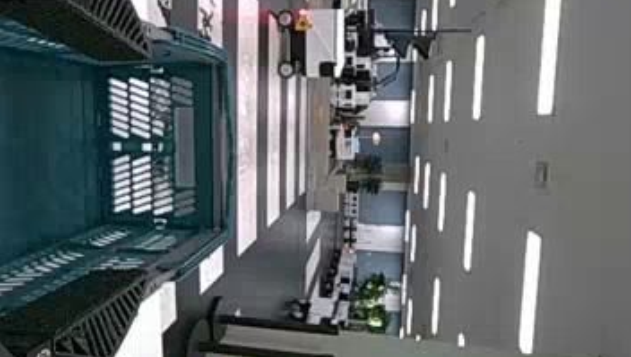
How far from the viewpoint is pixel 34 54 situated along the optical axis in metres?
0.334

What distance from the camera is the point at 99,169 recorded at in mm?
427

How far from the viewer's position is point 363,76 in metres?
9.342

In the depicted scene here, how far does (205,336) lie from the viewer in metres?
2.511

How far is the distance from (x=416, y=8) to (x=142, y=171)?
44.506ft

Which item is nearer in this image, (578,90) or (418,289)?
(578,90)

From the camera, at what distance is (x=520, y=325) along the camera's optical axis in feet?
13.653

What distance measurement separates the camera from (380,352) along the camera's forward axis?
2809mm

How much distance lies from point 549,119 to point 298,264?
13.122ft

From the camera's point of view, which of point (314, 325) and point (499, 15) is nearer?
point (314, 325)

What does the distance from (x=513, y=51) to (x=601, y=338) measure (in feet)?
10.467

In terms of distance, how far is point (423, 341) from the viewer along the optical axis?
2.967 m

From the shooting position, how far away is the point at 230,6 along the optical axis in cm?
279.6

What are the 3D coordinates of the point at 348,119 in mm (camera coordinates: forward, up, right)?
(10191, 1552, 848)

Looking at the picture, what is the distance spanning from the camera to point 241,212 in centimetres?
325.9

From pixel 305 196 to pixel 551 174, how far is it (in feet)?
12.350

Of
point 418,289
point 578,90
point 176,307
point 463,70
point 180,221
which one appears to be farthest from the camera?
point 418,289

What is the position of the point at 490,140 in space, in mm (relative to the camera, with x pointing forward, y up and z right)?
(5434, 519, 2378)

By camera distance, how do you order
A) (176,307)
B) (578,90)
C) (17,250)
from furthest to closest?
1. (578,90)
2. (176,307)
3. (17,250)

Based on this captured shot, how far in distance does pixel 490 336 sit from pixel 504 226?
4.736ft

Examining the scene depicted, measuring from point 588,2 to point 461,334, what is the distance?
5140 mm

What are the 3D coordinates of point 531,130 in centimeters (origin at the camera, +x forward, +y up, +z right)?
(408.6, 50.0, 220.6)

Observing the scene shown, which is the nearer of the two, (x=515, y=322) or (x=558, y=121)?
(x=558, y=121)
